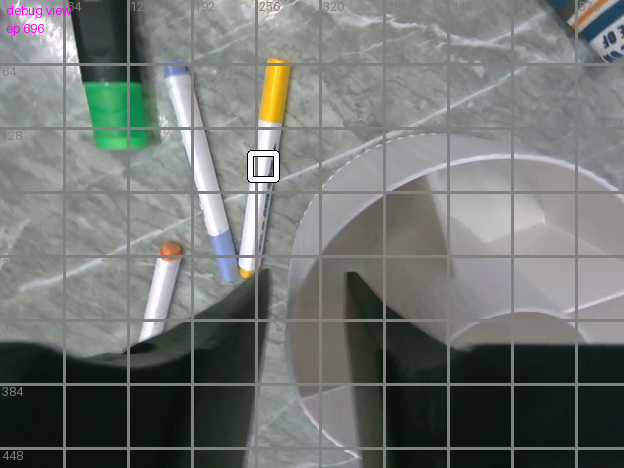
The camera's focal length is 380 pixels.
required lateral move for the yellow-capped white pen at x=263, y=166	left
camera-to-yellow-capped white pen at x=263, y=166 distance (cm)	20.8
